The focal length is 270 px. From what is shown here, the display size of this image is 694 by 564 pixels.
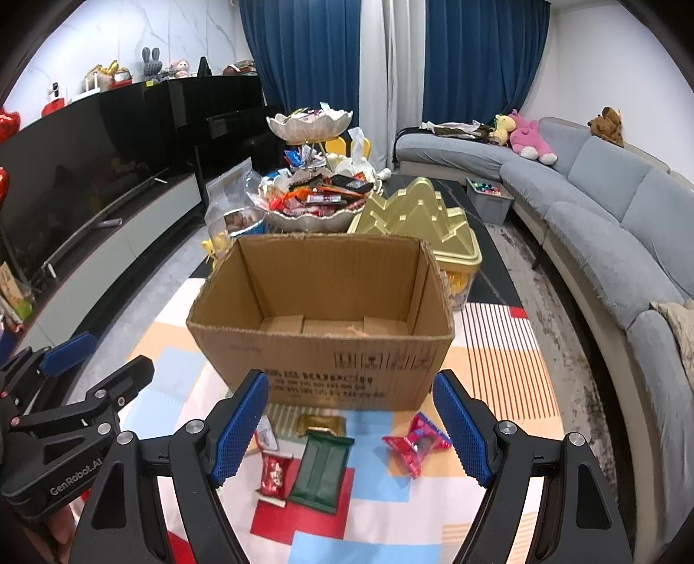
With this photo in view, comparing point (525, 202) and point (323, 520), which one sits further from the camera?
point (525, 202)

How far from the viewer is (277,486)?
0.713 feet

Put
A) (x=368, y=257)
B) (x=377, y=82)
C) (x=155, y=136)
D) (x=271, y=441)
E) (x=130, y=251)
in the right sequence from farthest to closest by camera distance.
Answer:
1. (x=377, y=82)
2. (x=155, y=136)
3. (x=130, y=251)
4. (x=368, y=257)
5. (x=271, y=441)

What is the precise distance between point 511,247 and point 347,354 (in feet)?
4.824

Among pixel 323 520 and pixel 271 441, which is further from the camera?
pixel 271 441

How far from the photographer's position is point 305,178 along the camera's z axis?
1.957 feet

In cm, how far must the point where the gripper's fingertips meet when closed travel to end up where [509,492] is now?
9.3

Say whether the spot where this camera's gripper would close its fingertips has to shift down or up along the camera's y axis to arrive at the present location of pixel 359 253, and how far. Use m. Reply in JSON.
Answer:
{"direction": "up", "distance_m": 0.090}

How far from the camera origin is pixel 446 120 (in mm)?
1992

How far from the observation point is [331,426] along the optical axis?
27.7 cm

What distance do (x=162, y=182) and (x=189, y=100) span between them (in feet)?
2.066

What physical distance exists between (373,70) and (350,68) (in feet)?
0.678

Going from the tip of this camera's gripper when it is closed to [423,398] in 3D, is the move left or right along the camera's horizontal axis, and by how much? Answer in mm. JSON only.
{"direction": "right", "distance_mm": 77}

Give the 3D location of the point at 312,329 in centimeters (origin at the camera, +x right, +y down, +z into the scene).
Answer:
(-5.5, 4.5, 38.5)

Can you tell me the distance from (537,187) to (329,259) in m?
1.319

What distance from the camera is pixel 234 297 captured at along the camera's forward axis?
305 millimetres

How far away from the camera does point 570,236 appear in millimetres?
766

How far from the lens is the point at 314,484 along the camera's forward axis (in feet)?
0.745

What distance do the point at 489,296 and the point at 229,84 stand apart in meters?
2.464

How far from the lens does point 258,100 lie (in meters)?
2.048

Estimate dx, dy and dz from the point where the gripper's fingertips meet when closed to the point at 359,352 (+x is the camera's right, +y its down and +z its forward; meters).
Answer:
(0.006, 0.005, 0.077)

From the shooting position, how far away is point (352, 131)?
2.339 ft

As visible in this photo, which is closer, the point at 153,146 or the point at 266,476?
the point at 266,476

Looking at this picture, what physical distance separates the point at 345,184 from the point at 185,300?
0.409 m

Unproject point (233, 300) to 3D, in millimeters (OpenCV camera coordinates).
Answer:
(-143, 2, 302)

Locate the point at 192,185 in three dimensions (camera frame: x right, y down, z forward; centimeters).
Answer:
(-100.2, -71.5, 136.5)

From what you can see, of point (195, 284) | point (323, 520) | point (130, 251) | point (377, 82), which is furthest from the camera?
point (377, 82)
